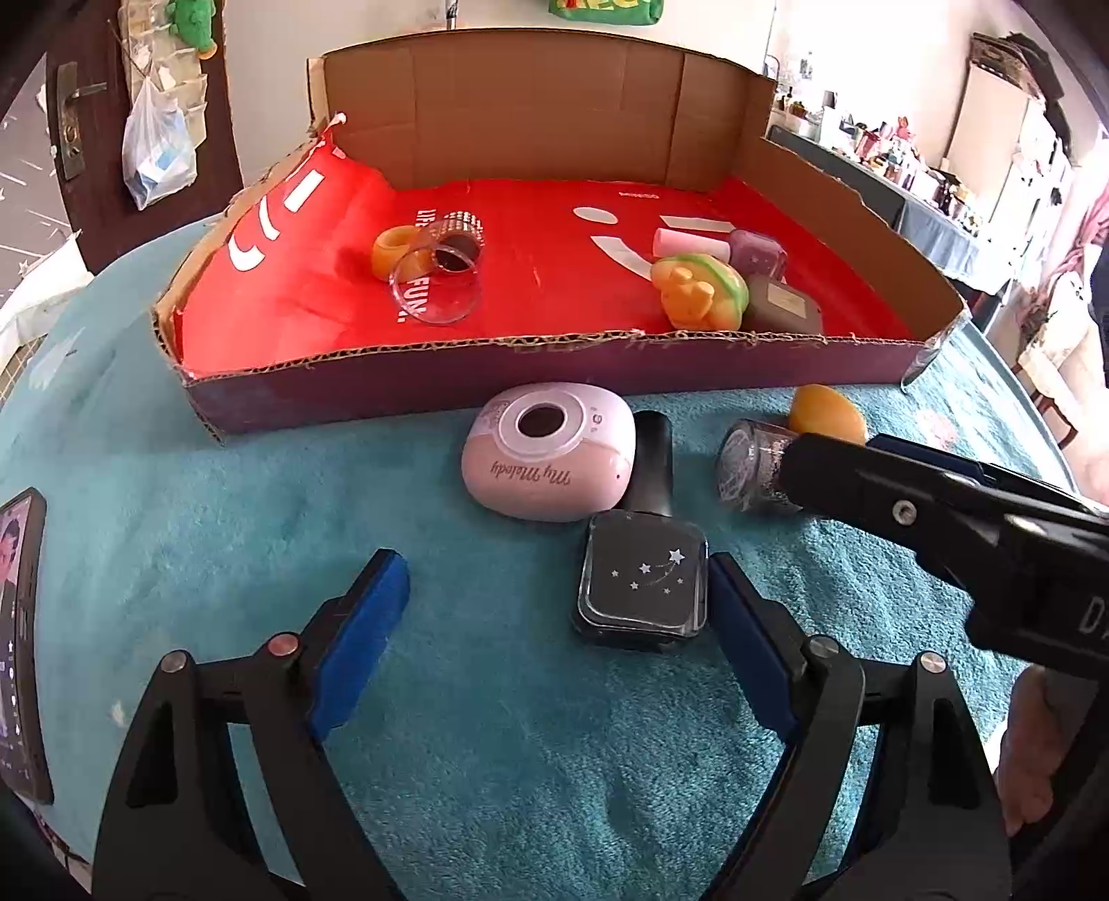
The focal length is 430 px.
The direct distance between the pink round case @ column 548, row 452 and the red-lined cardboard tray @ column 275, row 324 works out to one hundred thirty-three millimetres.
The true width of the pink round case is forty-nine millimetres.
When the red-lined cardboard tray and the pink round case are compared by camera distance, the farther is the red-lined cardboard tray.
